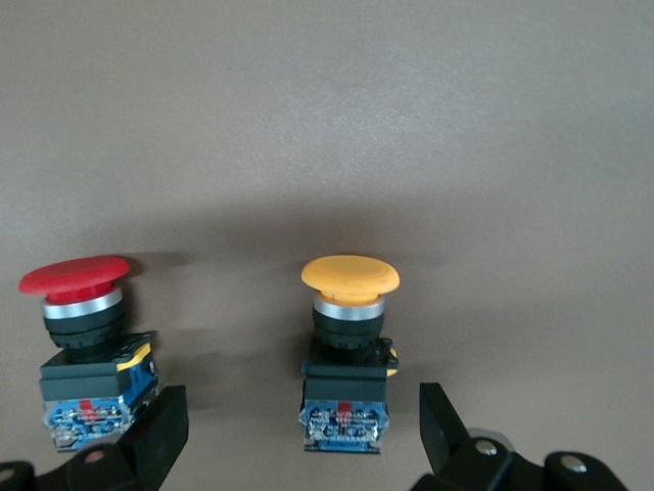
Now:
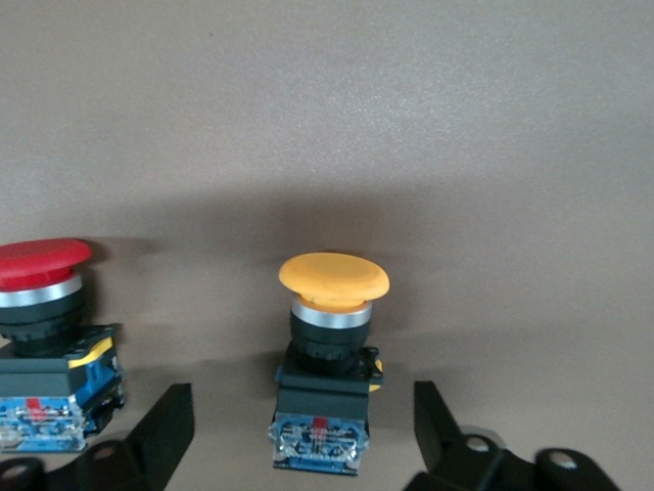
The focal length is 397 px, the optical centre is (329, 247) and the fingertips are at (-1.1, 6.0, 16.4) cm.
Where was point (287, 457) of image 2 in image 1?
[316, 440]
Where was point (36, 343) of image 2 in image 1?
[86, 350]
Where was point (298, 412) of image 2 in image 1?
[324, 398]
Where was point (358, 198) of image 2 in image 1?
[366, 206]
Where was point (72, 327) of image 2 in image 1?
[116, 335]
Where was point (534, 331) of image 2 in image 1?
[530, 316]
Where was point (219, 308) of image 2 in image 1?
[246, 310]
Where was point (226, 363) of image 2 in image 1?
[256, 359]
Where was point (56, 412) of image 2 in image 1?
[106, 412]
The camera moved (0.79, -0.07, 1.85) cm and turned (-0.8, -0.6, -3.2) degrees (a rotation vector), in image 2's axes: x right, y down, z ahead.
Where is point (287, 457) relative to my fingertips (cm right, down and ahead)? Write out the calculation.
In image 1: (316, 440)
Lens distortion: small
With the camera's turn undone = (316, 440) rotated by (0.8, 0.6, 3.2) degrees = (310, 432)
Disparity in y = 432 - 457 = -25 px
Pixels from centre = 432 - 247 = 185 px
Depth = (focal length × move down - pixels from centre × move ahead) / disparity = (397 × (-0.07) - 185 × 1.85) / (-25) = (-27.79 - 342.25) / (-25) = -370.04 / (-25) = 14.8 cm
Right of the camera = (x - centre x) × depth / focal length = (287 - 329) × 14.8 / 397 = -1.6 cm
Down from the camera = (y - centre y) × depth / focal length = (457 - 247) × 14.8 / 397 = 7.8 cm
From the fingertips = (right, down, depth) - fingertips = (-1.6, 7.8, 14.8) - (-1.1, 6.0, 16.4) = (-0.5, 1.8, -1.6) cm
Between the fingers? maybe
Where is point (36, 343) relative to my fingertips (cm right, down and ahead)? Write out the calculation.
In image 1: (86, 350)
Lens distortion: small
With the camera's turn undone = (86, 350) rotated by (0.8, 0.6, 3.2) degrees = (87, 330)
Disparity in x = 87 - 36 = 51 px
Pixels from centre = 87 - 329 = -242 px
Depth = (focal length × move right - pixels from centre × move ahead) / disparity = (397 × 0.79 - (-242) × 1.85) / 51 = (313.63 - (-447.7)) / 51 = 761.33 / 51 = 14.9 cm
Right of the camera ≈ -11.2 cm
Down from the camera ≈ 3.7 cm
From the fingertips = (right, down, depth) - fingertips = (-11.2, 3.7, 14.9) - (-1.1, 6.0, 16.4) = (-10.1, -2.3, -1.5) cm
Between the fingers? no
